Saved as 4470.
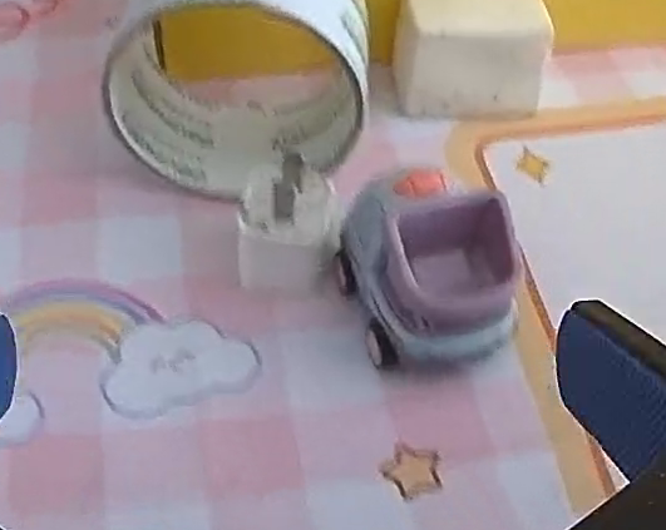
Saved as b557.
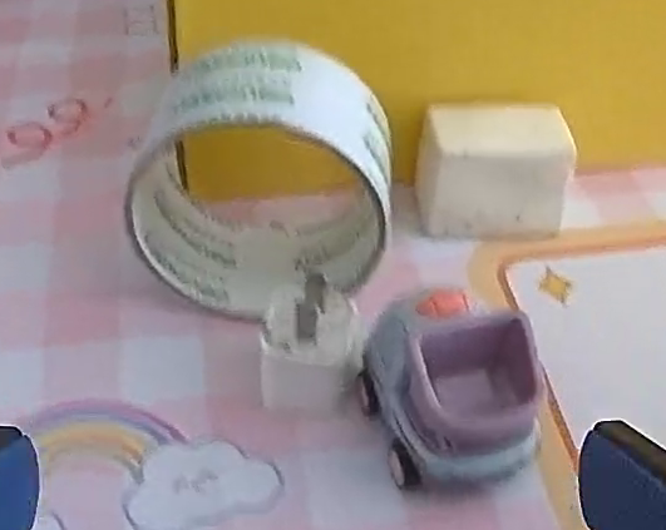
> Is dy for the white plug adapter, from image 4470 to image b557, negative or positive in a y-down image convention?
positive
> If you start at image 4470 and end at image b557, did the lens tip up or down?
up
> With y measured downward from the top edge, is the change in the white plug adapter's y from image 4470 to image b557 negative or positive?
positive
